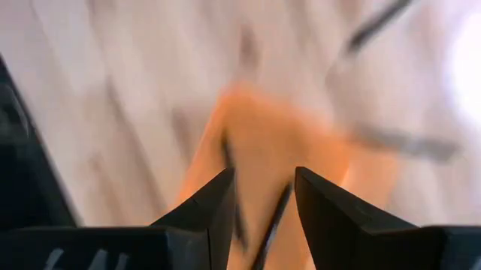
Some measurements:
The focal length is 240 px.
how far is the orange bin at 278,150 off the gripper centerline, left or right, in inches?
1.2 in right
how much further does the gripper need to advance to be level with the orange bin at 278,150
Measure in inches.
About 6.9 in
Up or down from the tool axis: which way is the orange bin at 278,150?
Down
